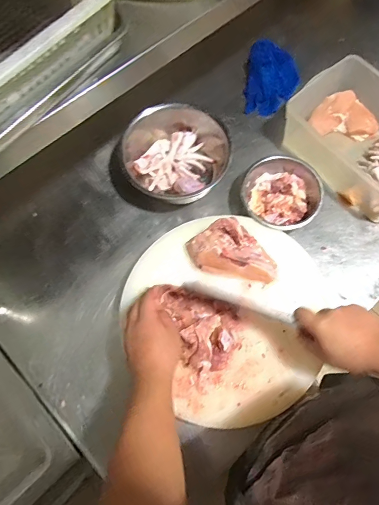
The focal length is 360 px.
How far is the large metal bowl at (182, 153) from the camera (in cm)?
76.1
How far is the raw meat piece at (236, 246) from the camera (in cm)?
64.1
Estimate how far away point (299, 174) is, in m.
0.723
